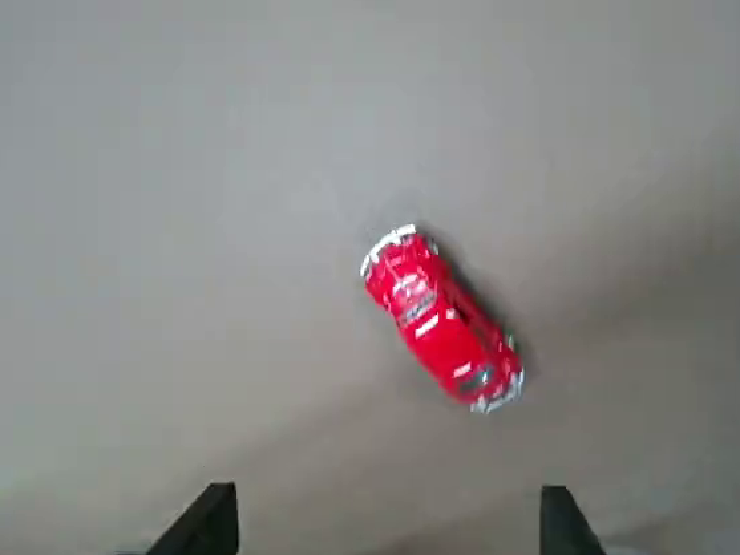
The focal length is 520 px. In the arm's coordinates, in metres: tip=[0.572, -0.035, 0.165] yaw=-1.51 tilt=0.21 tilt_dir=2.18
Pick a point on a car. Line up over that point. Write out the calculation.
Car: at (465, 351)
Spot straight below the gripper: (455, 357)
Error right in the picture ≈ 0.006 m
Error up in the picture ≈ 0.004 m
Picture right, in the arm's axes = (cos(yaw), sin(yaw)) = (cos(-1.51), sin(-1.51)) = (0.061, -0.998)
Picture up, in the arm's axes = (-sin(yaw), cos(yaw)) = (0.998, 0.061)
Move = error right × picture right + error up × picture up = 0.006 × (0.061, -0.998) + 0.004 × (0.998, 0.061) = (0.004, -0.006) m
Target = tip + move = (0.572, -0.035) + (0.004, -0.006) = (0.576, -0.041) m
Distance to move = √(0.004² + (-0.006)²) = 0.007 m
Lined up before moving (within 0.02 m)? 0.007 < 0.02, so yes
